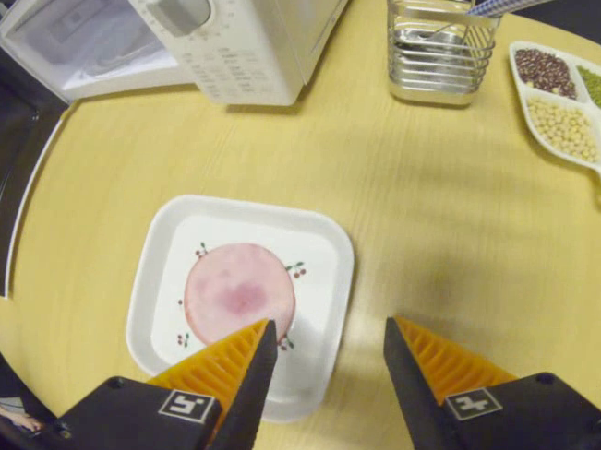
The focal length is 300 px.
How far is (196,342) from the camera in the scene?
0.613 feet

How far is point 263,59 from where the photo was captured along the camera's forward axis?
0.528 feet

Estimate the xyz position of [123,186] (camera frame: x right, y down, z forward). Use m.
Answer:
(-0.178, -0.041, 0.256)

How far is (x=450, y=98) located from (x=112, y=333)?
0.369 meters

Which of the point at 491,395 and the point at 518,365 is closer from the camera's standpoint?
the point at 491,395

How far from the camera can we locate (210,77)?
187 mm

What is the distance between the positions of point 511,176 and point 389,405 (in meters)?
0.200

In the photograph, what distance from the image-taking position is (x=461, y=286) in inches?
6.44

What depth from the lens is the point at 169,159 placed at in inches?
9.72

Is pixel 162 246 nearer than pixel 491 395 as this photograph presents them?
No

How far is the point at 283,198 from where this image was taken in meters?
0.209

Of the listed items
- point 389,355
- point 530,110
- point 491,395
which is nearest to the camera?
point 491,395

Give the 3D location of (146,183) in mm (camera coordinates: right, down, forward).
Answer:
(-144, -42, 247)

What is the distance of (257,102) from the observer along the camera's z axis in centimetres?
21.3

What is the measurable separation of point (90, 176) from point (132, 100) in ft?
0.394

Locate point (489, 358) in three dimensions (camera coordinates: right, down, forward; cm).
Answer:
(11.8, 10.0, 14.3)

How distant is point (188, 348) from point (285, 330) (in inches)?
3.04

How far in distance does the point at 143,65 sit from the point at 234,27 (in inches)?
8.06

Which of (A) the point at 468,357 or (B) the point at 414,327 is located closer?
(A) the point at 468,357

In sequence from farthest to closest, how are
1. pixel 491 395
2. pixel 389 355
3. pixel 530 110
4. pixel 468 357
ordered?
pixel 530 110, pixel 389 355, pixel 468 357, pixel 491 395

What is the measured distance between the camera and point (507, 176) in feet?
0.576

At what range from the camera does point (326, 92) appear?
234mm

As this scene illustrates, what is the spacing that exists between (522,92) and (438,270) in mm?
193
